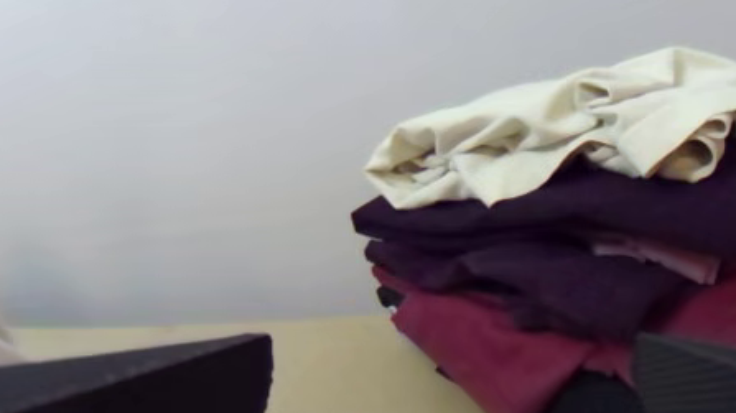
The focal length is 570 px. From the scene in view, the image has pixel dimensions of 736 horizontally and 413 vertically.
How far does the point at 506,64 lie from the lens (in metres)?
0.574

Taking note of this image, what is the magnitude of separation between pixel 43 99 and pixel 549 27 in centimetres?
65.4

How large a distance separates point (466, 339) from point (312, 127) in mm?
354

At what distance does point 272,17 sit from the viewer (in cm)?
60.7

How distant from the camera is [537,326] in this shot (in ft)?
0.989

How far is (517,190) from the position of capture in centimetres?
31.0

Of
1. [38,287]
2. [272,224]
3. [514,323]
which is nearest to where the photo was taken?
[514,323]

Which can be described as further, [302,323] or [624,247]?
[302,323]

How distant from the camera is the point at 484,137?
334mm

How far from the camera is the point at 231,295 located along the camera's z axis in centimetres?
67.5

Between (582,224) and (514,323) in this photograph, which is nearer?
(582,224)

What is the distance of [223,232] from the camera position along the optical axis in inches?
26.13

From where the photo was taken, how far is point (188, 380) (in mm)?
77

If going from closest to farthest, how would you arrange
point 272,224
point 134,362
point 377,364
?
point 134,362 → point 377,364 → point 272,224

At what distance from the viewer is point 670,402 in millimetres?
81

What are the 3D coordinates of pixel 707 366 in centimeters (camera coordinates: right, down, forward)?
(4.9, 2.4, 7.1)

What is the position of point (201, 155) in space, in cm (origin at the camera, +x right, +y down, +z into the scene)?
(-19.9, -6.0, 65.2)

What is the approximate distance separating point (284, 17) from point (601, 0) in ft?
1.147

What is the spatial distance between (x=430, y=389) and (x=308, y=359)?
0.134m

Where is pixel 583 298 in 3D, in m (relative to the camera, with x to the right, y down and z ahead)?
(0.101, 0.044, 0.252)

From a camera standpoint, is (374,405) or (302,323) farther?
(302,323)

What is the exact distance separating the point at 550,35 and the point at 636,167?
37.3cm

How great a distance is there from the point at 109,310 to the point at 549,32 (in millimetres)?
658
